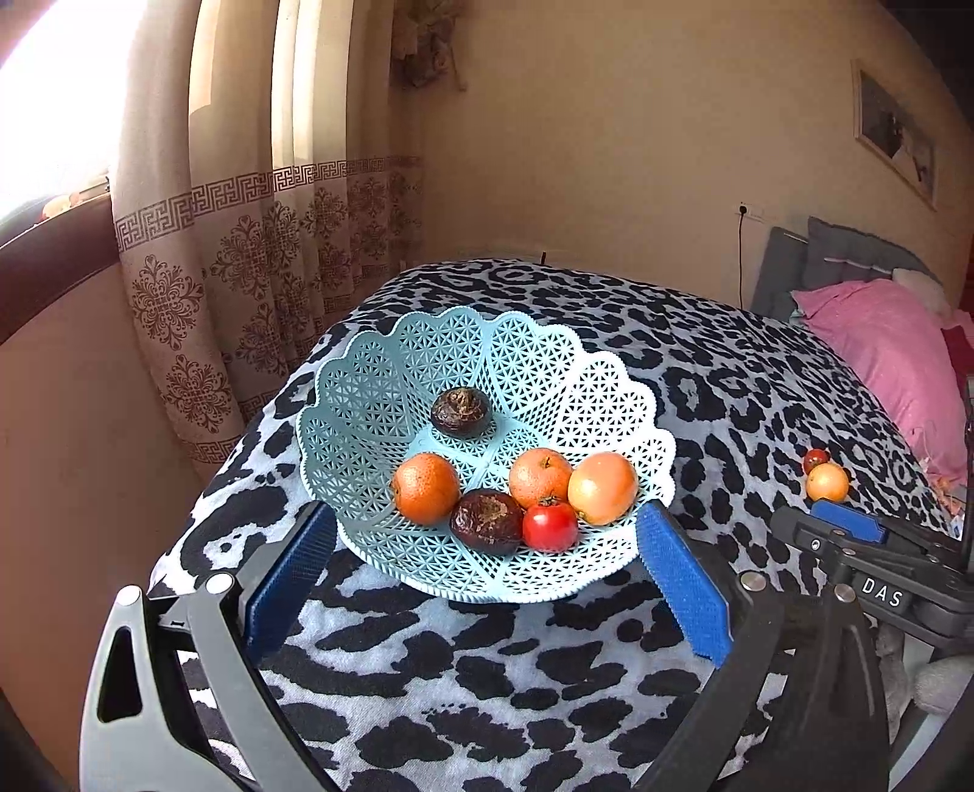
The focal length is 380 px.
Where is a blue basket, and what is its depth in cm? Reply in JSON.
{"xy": [366, 390], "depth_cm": 24.3}
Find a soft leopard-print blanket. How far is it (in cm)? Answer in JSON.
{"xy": [487, 671], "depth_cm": 14.0}
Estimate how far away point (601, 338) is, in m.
0.383
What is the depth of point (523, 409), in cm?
28.2
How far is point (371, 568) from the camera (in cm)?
17.5
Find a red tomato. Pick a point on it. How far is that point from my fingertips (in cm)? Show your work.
Where the fingertips would meet: pixel (483, 497), depth ≈ 13.1 cm
Red tomato: pixel (550, 524), depth ≈ 17.8 cm
Ahead = object depth − fingertip depth = 17.8 − 13.1 = 4.7 cm
Right of the fingertips ≈ 3.3 cm
Down from the fingertips ≈ 2.7 cm
Straight-line distance = √(ahead² + right² + down²) = √(4.7² + 3.3² + 2.7²) = 6.3 cm
